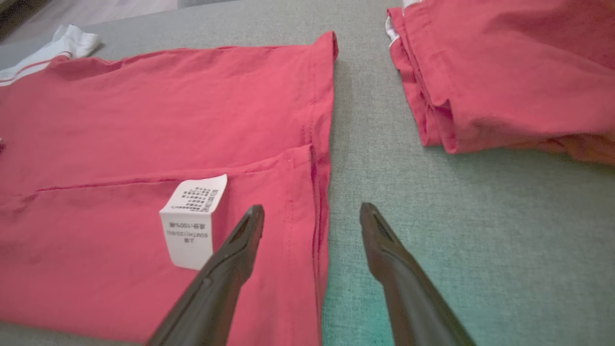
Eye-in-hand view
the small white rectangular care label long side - 0.048 meters.
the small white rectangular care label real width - 0.026 meters.
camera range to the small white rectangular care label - 0.114 meters.
